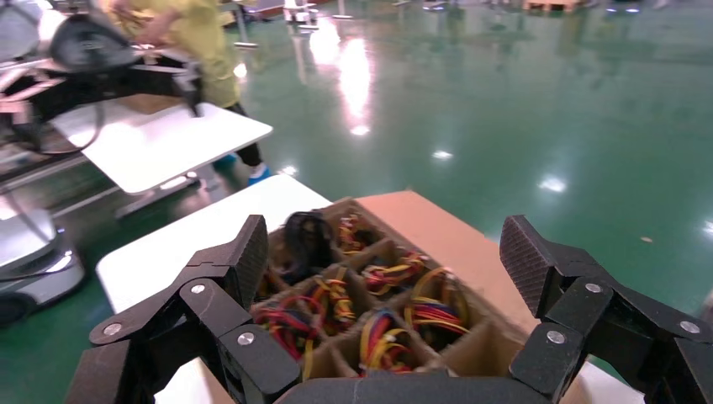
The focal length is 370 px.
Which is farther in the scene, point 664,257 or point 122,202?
point 122,202

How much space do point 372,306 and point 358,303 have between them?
0.027 m

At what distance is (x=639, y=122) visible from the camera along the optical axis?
2.671 meters

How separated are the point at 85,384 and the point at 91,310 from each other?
1.999 meters

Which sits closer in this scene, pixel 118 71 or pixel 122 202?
pixel 118 71

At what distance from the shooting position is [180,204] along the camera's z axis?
2287mm

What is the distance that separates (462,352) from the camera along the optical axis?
1.307 feet

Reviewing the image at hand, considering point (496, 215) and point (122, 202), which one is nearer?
point (496, 215)

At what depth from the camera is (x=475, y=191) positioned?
2212 millimetres

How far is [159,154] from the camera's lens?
55.68 inches

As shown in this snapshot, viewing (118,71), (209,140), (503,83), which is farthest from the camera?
(503,83)

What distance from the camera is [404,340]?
1.355 ft

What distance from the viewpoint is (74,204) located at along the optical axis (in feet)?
7.390

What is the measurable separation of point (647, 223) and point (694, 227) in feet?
0.643

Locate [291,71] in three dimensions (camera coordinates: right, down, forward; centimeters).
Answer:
(-81.2, -159.1, 435.4)

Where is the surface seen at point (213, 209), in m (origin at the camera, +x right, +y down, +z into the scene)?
(-0.434, 0.013, 1.091)

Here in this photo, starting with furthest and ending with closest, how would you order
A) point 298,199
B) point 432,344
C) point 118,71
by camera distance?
point 298,199, point 432,344, point 118,71

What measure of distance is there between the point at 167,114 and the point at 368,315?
5.808 feet

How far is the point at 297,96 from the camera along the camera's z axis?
3.718 meters

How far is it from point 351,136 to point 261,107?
1.197 meters

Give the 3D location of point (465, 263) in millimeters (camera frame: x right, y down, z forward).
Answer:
(138, 76, 479)

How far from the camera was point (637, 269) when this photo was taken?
62.74 inches

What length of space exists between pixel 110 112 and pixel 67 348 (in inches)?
44.88
